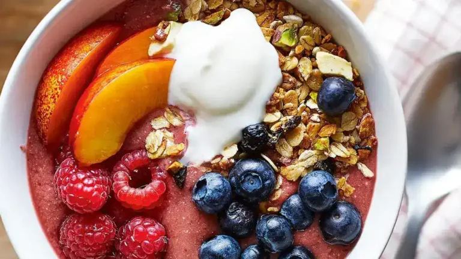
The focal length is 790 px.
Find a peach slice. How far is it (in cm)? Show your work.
Position in the image: (69, 79)
Endpoints: (39, 135), (103, 23)
Size in the image = √((103 - 39)² + (135 - 23)²) = 129 px
Actual size ≈ 4.5 cm
Depth = focal length × actual size / size in the image = 790 × 4.5 / 129 = 27.6 cm
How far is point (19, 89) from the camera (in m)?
0.273
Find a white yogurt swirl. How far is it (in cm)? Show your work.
Position in the image: (222, 81)
Endpoints: (203, 161), (239, 9)
Size in the image = √((239 - 203)² + (161 - 9)²) = 156 px
Actual size ≈ 5.5 cm
Depth = focal length × actual size / size in the image = 790 × 5.5 / 156 = 27.9 cm
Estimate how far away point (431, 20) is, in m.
0.322
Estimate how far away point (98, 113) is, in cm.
27.0
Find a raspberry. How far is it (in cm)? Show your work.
Position in the image: (132, 192)
Endpoints: (124, 155), (148, 208)
Size in the image = √((148 - 124)² + (208 - 155)²) = 58 px
Actual size ≈ 2.0 cm
Depth = focal length × actual size / size in the image = 790 × 2.0 / 58 = 27.2 cm
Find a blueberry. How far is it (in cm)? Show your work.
Position in the image: (253, 180)
Endpoints: (232, 167), (271, 192)
Size in the image = √((271 - 232)² + (192 - 167)²) = 46 px
Actual size ≈ 1.6 cm
Depth = focal length × actual size / size in the image = 790 × 1.6 / 46 = 27.5 cm
